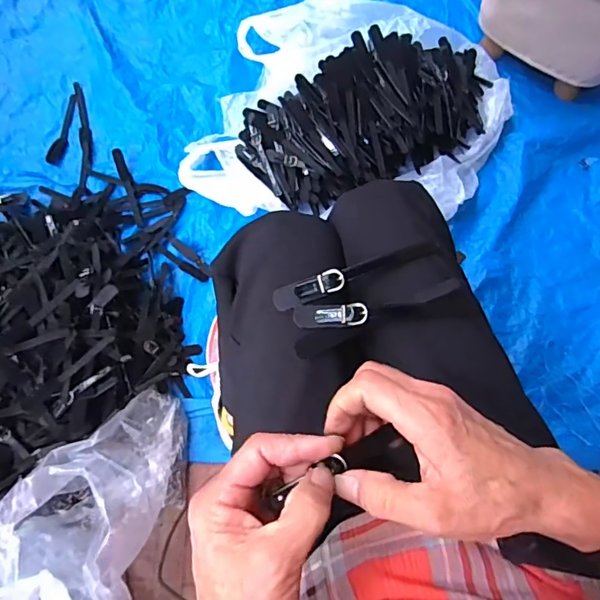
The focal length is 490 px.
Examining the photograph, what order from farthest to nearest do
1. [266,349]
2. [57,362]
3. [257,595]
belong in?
[57,362]
[266,349]
[257,595]

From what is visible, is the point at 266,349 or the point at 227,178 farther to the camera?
the point at 227,178

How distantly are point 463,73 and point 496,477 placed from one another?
2.475 ft

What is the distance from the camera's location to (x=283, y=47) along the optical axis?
85.7cm

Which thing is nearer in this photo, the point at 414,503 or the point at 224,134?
the point at 414,503

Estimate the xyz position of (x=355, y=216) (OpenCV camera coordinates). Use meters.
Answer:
(0.052, -0.077, 0.441)

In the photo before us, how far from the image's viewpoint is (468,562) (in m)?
0.324

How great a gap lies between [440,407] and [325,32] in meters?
0.835

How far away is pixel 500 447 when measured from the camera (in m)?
0.244

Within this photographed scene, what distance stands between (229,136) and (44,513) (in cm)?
66.4

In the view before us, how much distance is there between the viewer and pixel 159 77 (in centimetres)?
93.6

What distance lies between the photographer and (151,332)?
799 mm

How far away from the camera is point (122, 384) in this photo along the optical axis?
773 millimetres

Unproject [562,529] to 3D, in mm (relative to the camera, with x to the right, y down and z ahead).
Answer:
(130, 113, 236)

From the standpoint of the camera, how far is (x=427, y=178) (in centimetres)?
77.1

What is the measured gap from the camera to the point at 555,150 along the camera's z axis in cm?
83.0

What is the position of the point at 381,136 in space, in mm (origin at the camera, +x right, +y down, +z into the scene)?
(134, -262, 766)

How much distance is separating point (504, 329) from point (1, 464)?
31.30 inches

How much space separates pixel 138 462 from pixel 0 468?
0.206m

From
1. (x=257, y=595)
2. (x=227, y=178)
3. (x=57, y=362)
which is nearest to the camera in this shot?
(x=257, y=595)

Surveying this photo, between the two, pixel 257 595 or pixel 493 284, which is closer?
pixel 257 595

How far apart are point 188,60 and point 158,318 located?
1.639 ft

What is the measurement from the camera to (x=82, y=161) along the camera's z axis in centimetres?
90.8
